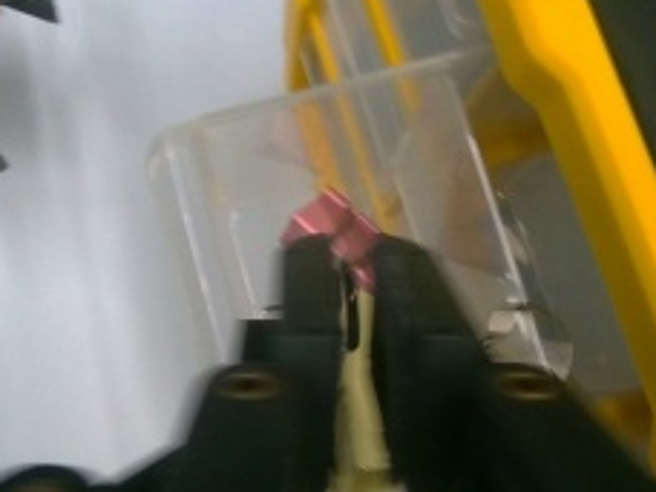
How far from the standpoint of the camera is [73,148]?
444 millimetres

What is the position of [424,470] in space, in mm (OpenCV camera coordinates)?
(13, 30, 83)

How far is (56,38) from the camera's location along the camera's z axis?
0.459m

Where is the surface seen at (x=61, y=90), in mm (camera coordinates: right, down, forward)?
(-194, -113, 452)

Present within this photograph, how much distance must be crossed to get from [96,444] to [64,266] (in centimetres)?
12.4

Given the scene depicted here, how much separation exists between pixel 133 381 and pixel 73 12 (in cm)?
27.6

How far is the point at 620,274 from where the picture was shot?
142 millimetres

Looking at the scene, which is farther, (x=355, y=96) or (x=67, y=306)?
(x=67, y=306)

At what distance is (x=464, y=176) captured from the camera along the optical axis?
172 millimetres

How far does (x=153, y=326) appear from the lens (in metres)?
0.426

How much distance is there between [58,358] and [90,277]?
0.193 feet

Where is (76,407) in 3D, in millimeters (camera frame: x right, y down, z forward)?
(-170, 109, 410)

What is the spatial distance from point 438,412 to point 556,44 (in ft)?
0.317

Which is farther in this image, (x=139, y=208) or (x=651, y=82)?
(x=139, y=208)

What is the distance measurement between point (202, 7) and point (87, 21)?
3.39 inches

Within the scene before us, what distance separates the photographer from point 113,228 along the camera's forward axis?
0.436m

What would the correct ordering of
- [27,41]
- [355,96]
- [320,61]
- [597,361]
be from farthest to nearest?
1. [27,41]
2. [320,61]
3. [597,361]
4. [355,96]

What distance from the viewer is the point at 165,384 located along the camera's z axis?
16.51 inches

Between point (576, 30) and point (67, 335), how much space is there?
37.7 centimetres

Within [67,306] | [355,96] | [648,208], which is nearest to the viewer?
[648,208]

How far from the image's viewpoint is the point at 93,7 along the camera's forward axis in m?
0.467

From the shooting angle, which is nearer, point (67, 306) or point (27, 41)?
point (67, 306)

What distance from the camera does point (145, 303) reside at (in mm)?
429
